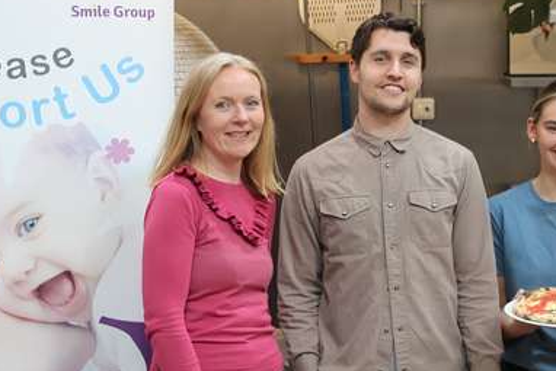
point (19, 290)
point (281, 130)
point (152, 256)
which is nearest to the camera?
point (152, 256)

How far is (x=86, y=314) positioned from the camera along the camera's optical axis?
118 inches

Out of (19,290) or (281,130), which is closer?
(19,290)

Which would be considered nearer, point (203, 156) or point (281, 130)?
point (203, 156)

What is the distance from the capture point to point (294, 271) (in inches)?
112

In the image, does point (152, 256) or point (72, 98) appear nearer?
point (152, 256)

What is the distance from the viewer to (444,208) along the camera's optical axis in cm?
280

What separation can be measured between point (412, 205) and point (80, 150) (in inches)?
31.8

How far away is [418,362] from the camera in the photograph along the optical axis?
109 inches

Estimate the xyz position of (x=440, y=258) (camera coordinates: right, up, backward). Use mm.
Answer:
(369, -166, -2805)

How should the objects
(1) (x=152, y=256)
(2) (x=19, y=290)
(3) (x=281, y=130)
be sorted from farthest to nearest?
(3) (x=281, y=130), (2) (x=19, y=290), (1) (x=152, y=256)

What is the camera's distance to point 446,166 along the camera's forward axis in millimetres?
2827

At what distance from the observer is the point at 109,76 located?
2995 mm

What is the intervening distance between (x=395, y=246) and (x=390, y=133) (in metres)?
0.26

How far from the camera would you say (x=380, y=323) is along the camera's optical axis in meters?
2.78

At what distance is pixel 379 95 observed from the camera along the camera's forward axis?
109 inches

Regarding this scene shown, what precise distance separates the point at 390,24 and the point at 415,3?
10.6 ft

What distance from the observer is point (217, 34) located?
6.01 metres

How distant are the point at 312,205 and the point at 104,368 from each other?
26.1 inches

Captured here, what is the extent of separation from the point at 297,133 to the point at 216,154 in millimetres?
3334

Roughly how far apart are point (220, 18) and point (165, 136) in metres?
3.17

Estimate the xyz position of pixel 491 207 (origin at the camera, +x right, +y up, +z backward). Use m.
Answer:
(0.51, -0.05, -2.96)

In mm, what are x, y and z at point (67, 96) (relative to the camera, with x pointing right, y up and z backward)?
(-498, 210, -2979)
